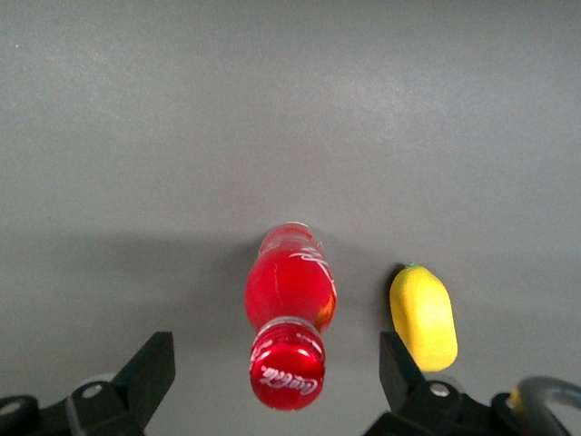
the red cap at 287,359_width - 25 millimeters.
